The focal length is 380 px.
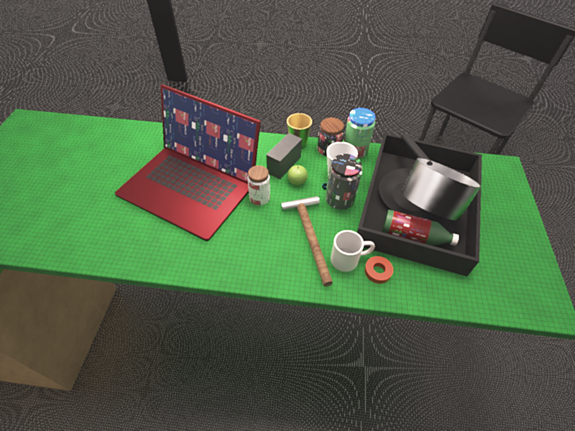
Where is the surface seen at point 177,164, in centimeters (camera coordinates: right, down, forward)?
(-34.6, -16.2, 119.1)

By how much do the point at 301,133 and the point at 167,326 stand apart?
1.118 m

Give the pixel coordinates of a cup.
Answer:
(300, 123)

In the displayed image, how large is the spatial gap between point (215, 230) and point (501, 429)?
4.609 ft

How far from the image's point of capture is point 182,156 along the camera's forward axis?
3.981ft

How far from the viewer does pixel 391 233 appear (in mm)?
1010

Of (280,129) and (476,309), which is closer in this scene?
(476,309)

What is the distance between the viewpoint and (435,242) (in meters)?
0.986

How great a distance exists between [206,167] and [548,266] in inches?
39.53

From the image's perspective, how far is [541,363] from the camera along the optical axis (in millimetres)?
1662

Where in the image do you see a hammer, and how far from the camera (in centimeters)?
(310, 233), 101.8 centimeters

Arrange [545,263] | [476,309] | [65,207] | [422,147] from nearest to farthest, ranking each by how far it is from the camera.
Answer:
[476,309], [545,263], [65,207], [422,147]

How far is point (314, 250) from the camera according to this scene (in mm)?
988

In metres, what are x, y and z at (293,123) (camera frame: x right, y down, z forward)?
(0.020, -0.304, 1.240)

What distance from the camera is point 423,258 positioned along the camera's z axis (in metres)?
0.977

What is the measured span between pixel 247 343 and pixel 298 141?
98.7 centimetres

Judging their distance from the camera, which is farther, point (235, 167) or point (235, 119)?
point (235, 167)

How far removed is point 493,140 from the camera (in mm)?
2576

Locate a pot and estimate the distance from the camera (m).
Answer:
[438,186], 0.907 m

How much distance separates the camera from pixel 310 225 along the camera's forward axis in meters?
1.037
